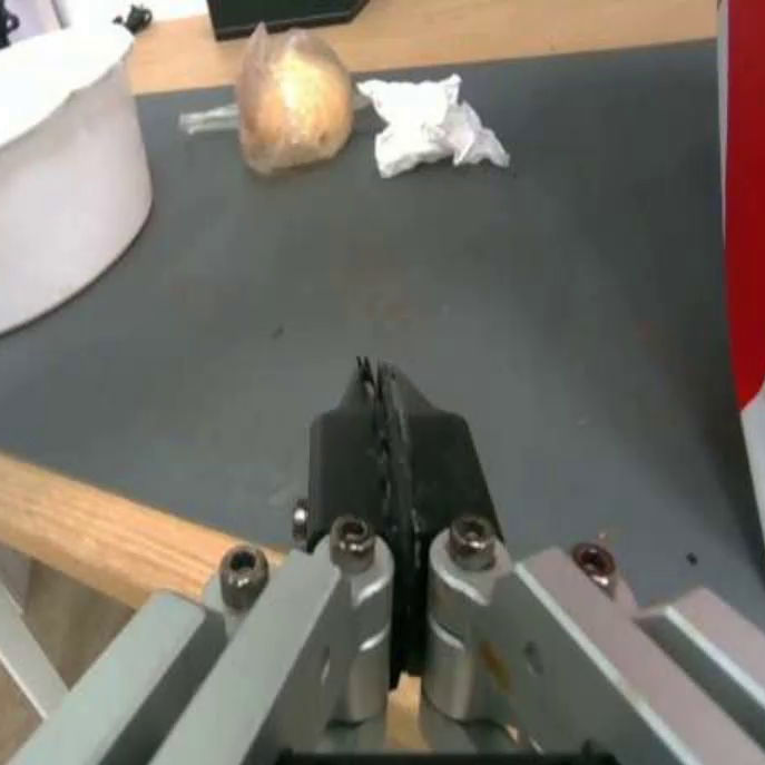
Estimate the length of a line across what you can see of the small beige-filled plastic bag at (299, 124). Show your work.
True size ≈ 9.4 cm
Edge pixels: (238, 72), (335, 154)
Apparent size = √((335 - 238)² + (154 - 72)²) = 127 px
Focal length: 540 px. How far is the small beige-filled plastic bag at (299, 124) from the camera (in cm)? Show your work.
Distance = focal length × true size / apparent size = 540 × 9.4 / 127 = 40.0 cm
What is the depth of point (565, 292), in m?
0.27
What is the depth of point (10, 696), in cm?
109.4
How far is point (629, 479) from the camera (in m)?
0.20
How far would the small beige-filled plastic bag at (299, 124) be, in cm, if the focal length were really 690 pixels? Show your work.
Distance = focal length × true size / apparent size = 690 × 9.4 / 127 = 51.1 cm
